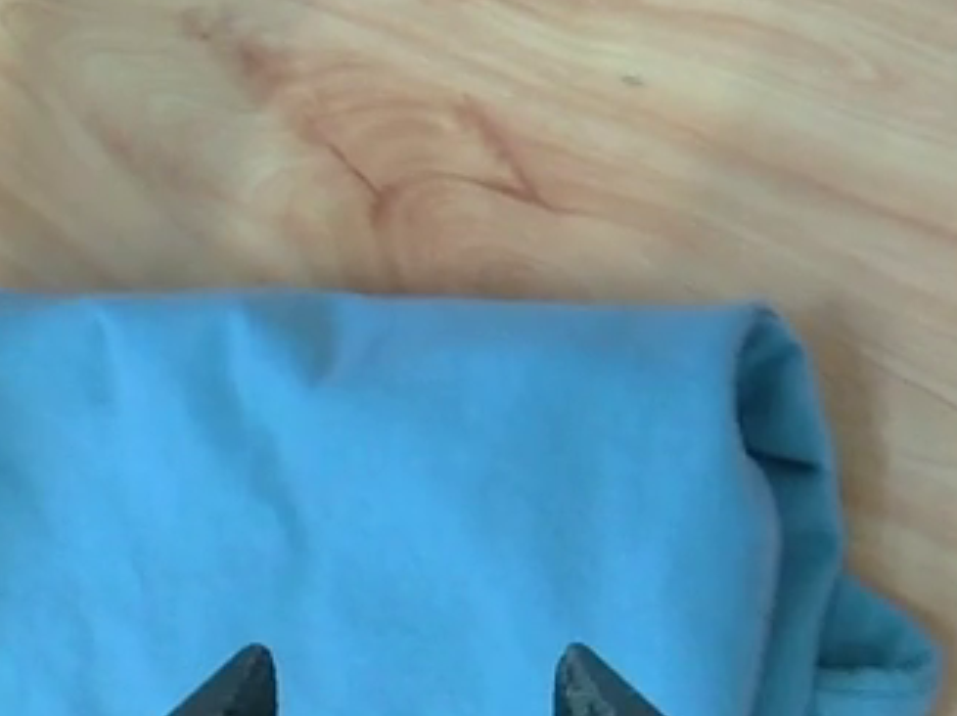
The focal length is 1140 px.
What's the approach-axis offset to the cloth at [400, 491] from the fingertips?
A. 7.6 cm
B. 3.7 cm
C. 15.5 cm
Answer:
A
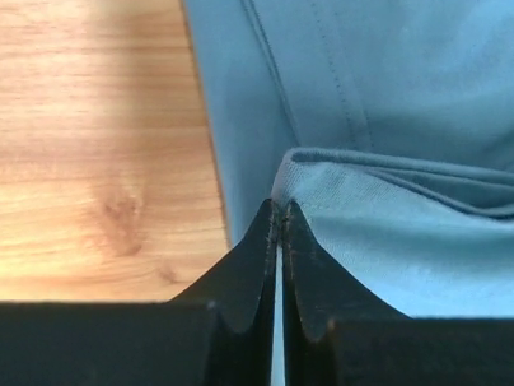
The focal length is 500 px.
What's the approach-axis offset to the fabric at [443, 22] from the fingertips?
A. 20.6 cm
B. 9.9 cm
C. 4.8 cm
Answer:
C
